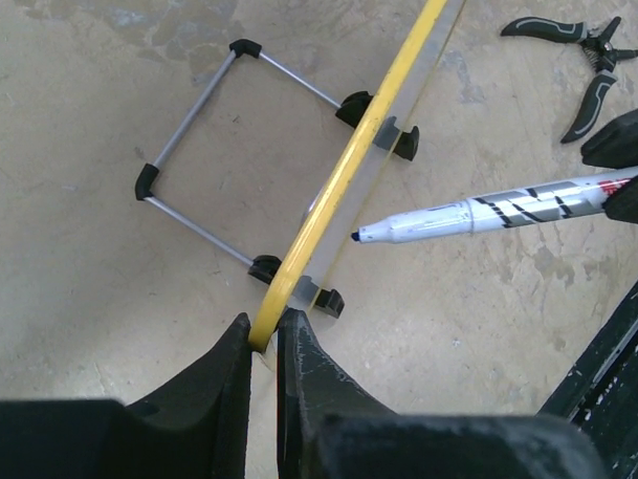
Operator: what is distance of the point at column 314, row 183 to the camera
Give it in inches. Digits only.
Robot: 14.1
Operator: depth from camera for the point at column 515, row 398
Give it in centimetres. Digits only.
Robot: 38.5
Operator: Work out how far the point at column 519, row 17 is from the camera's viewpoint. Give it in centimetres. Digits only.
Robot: 46.2
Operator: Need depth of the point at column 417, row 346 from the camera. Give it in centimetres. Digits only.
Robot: 36.4
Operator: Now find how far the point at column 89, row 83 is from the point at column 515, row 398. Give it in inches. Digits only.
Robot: 16.5
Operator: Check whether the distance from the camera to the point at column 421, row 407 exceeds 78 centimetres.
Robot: no
